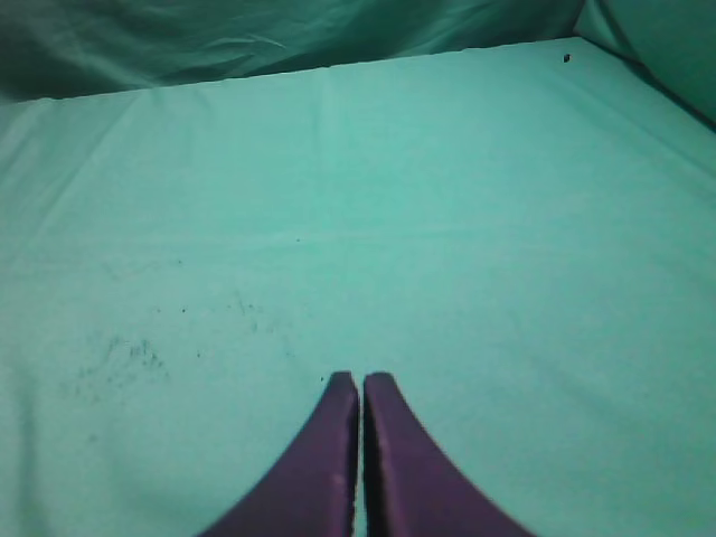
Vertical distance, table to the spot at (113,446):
0.0 cm.
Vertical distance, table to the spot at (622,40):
1.7 cm.
